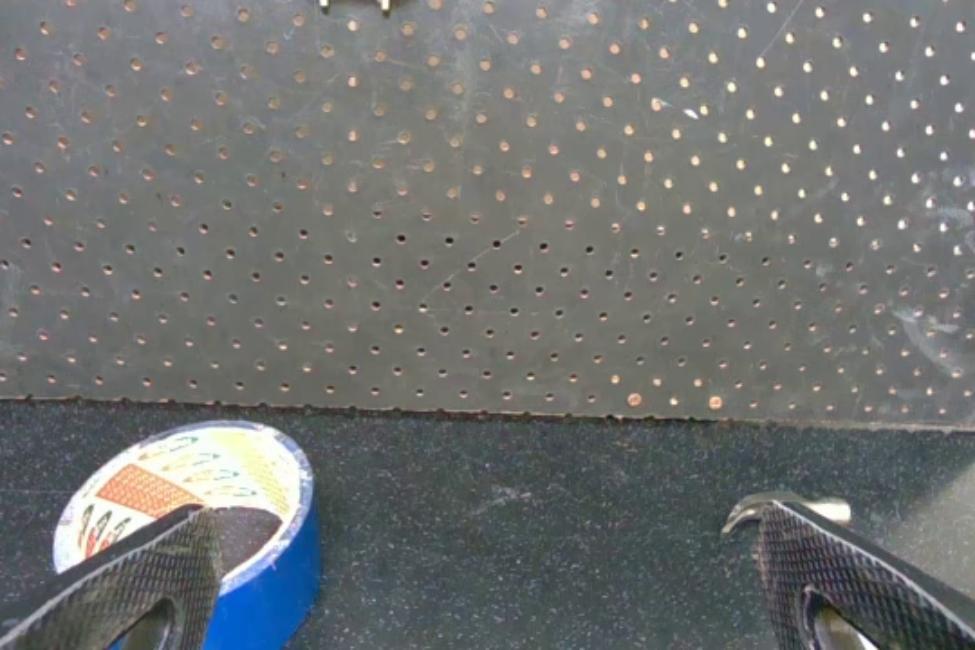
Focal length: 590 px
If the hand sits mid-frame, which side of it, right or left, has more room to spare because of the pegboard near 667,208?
Left
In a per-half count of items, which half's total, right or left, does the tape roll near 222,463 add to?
Left
